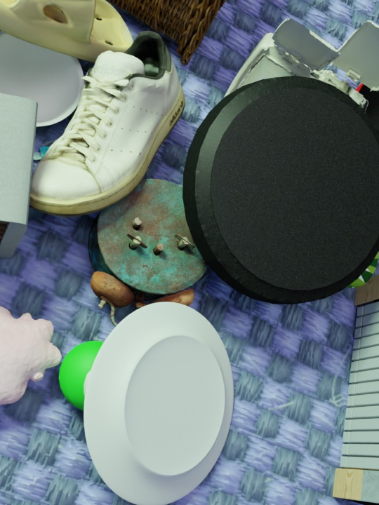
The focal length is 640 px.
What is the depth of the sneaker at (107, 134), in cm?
62.9
